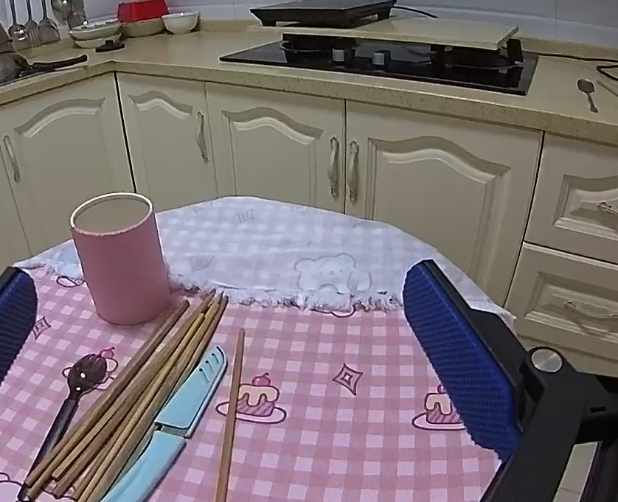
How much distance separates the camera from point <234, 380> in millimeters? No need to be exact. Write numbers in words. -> Three hundred seventy-one millimetres.
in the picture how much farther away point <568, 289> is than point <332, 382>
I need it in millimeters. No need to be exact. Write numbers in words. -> Four hundred forty-one millimetres.
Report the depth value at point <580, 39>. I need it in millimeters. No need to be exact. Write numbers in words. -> One thousand ten millimetres.
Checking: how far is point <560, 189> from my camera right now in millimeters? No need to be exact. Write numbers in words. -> Seven hundred thirty-three millimetres.
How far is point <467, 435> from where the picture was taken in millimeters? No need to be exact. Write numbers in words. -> Three hundred eighteen millimetres.
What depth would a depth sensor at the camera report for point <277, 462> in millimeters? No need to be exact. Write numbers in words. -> Three hundred nine millimetres.
